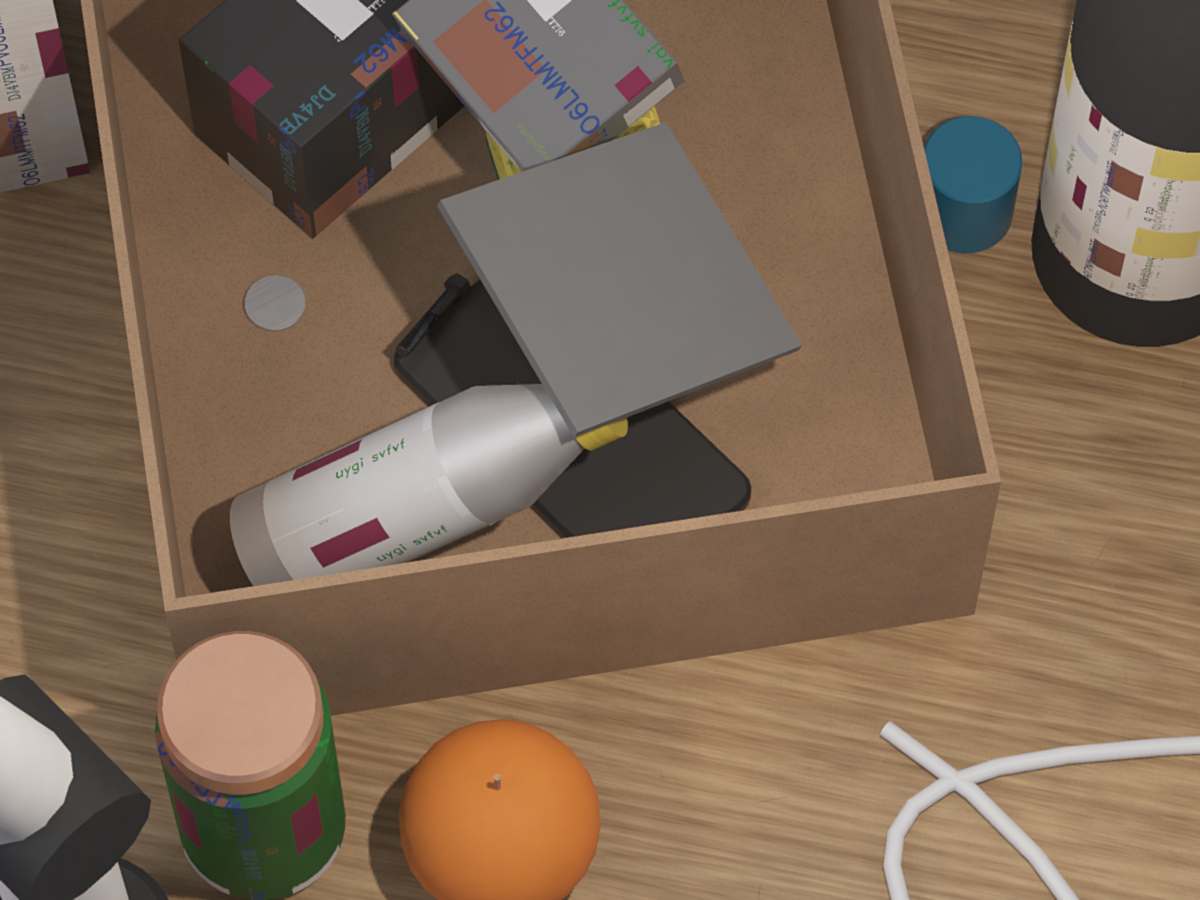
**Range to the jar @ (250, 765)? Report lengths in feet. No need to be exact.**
Roughly 5 ft.

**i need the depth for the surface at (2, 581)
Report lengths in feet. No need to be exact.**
Roughly 5 ft.

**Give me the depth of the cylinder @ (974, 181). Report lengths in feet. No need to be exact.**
Roughly 5 ft.

